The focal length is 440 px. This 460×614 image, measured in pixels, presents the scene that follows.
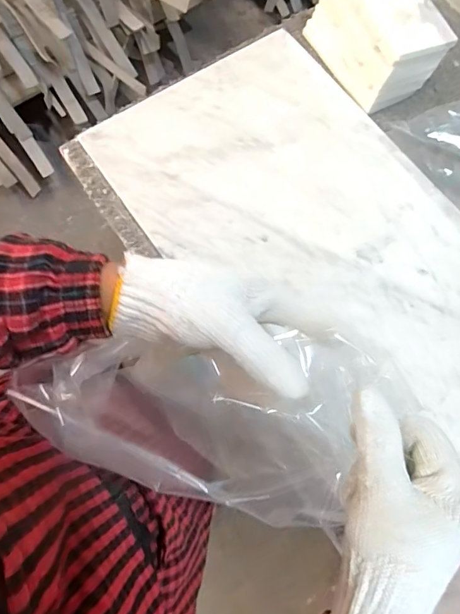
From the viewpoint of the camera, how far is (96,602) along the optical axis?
22.6cm

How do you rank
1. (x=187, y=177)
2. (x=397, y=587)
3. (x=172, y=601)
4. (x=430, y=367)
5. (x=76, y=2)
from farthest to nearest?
(x=76, y=2) > (x=187, y=177) > (x=430, y=367) > (x=172, y=601) > (x=397, y=587)

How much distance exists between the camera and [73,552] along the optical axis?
0.790ft

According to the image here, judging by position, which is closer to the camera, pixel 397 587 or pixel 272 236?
pixel 397 587

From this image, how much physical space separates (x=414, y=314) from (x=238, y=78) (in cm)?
35.2

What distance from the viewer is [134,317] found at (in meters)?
0.278

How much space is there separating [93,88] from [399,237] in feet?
3.857

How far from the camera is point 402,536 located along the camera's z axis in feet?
0.789

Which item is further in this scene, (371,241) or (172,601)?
(371,241)

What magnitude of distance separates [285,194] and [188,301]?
0.863 feet

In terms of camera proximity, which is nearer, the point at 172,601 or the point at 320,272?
the point at 172,601

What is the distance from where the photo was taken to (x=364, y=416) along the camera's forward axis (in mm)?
265

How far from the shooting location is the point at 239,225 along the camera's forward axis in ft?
1.561

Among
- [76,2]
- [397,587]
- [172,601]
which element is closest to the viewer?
[397,587]

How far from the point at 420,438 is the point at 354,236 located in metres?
0.261

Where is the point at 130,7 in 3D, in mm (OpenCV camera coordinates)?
(-278, -839, 1170)

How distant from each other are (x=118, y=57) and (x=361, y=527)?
1.396m

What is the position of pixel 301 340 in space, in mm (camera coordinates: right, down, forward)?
(53, 23, 319)

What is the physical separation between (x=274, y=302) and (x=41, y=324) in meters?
0.148

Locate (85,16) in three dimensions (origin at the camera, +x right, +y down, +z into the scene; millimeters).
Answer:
(-404, -816, 1180)

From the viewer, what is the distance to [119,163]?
0.493 meters

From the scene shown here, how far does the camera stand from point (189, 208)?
479 millimetres

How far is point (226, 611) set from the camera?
1.043 metres
